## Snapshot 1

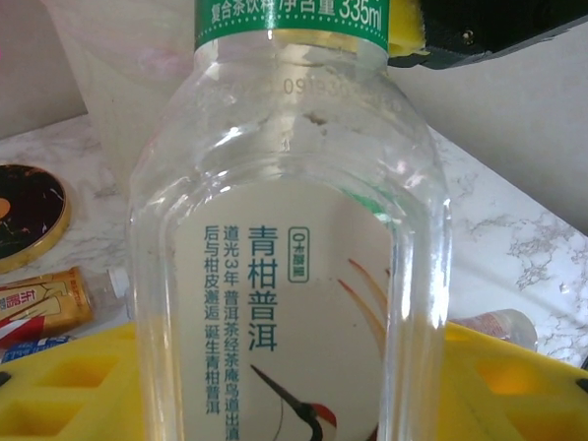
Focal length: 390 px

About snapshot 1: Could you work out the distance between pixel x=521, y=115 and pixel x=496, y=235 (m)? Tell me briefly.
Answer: Looks like 0.227 m.
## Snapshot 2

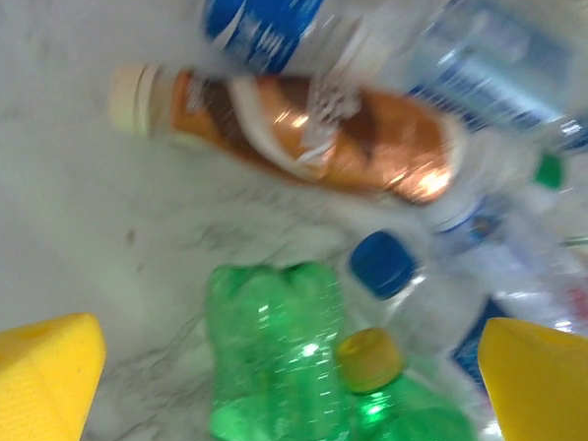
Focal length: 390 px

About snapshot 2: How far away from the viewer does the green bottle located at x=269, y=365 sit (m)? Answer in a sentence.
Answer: The depth is 0.150 m.
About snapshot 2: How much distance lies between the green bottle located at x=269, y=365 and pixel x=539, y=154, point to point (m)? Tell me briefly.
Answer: Around 0.195 m.
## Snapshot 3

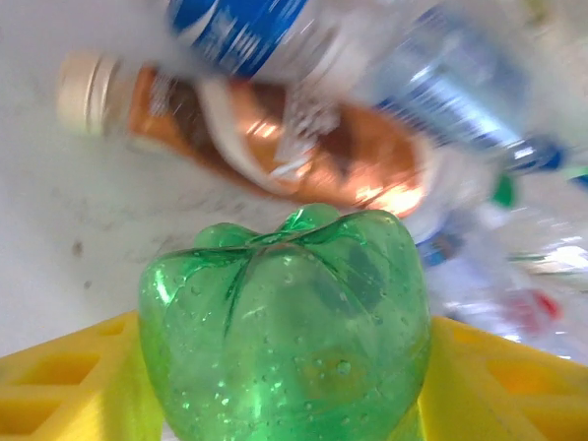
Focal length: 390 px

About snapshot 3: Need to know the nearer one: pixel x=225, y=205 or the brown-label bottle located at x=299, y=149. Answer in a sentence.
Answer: The brown-label bottle located at x=299, y=149 is nearer.
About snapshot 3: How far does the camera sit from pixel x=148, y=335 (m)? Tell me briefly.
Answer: 0.077 m from the camera.
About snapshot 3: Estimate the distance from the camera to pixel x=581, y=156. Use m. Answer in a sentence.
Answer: The depth is 0.298 m.
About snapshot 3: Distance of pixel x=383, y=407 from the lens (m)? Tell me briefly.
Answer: Roughly 0.072 m.
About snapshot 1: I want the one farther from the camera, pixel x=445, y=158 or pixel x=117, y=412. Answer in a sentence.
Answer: That would be pixel x=445, y=158.
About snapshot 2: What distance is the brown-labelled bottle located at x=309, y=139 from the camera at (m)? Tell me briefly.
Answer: 0.169 m.
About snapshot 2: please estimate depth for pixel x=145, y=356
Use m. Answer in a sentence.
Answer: Pixel x=145, y=356 sits about 0.186 m away.
